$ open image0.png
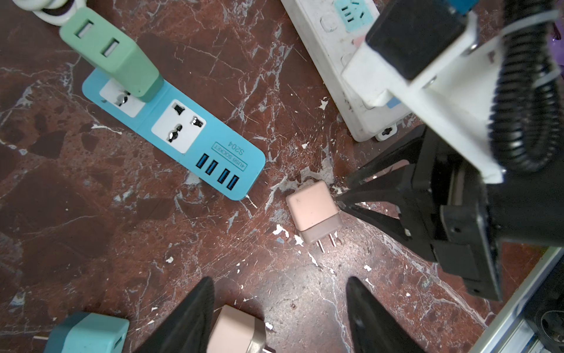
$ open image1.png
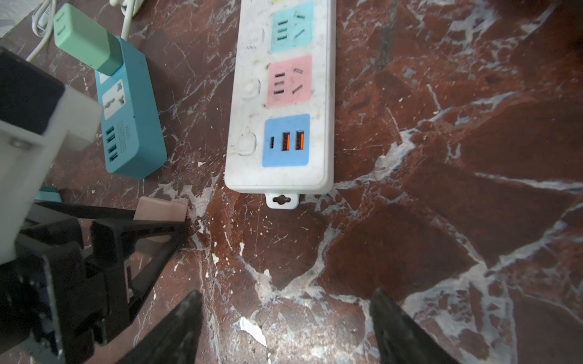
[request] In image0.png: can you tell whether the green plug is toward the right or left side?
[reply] Left
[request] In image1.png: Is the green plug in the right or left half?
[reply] Left
